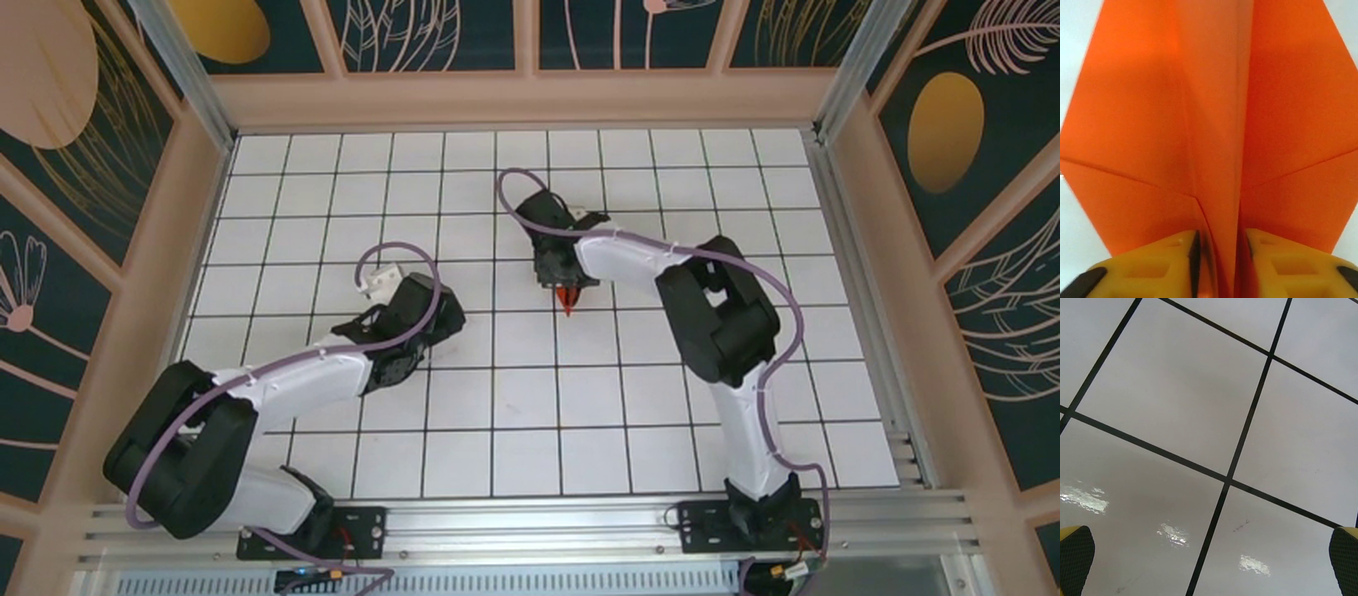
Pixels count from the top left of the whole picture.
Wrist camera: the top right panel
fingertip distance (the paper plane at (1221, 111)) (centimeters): 4.9
